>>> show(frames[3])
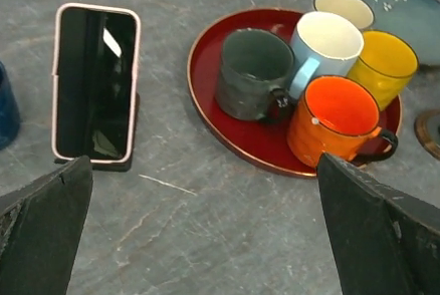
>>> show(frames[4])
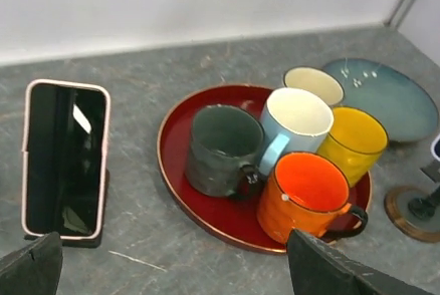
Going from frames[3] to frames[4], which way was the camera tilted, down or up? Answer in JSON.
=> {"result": "up"}
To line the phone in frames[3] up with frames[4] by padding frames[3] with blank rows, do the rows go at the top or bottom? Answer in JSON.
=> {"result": "top"}
